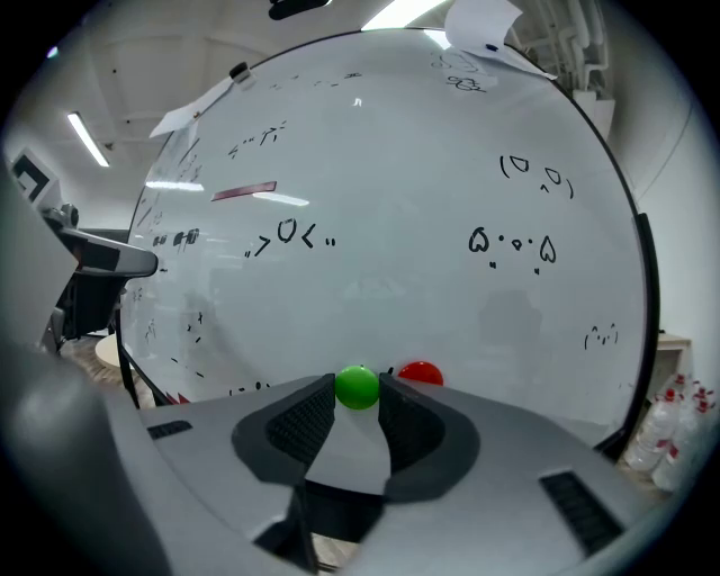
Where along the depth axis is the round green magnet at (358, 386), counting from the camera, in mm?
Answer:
107 millimetres
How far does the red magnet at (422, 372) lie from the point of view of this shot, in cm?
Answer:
9.5 centimetres
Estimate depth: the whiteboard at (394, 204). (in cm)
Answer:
11.2 centimetres
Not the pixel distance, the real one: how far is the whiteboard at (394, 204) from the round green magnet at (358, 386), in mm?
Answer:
130 millimetres
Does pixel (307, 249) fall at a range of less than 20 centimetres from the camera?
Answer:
Yes
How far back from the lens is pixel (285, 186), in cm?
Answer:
13.1 centimetres
